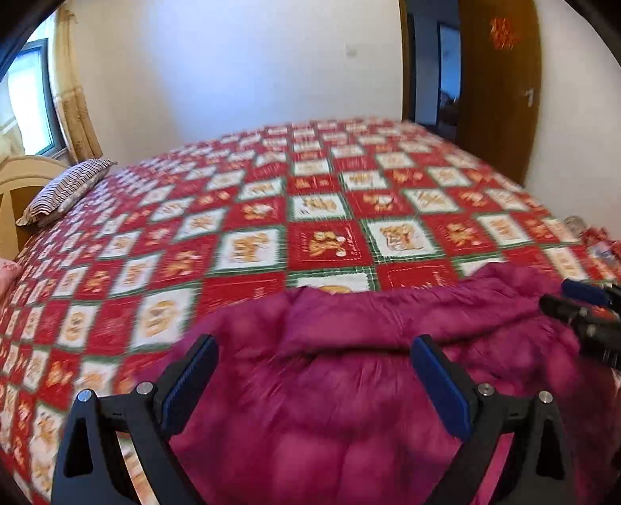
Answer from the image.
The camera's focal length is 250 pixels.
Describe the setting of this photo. It is a bedroom with white walls and a bed covered by a patterned spread.
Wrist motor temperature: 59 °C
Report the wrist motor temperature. 59 °C
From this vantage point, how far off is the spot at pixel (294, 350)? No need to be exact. 169 mm
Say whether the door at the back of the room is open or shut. Open
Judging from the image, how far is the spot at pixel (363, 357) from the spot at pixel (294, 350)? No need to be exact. 51 mm
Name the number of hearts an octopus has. An octopus has three hearts.
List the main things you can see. Bed, checked bedspread, magenta puffy garment, striped pillow, curtain, window, door, gripper jaws
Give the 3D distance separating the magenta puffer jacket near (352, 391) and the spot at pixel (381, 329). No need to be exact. 52 mm
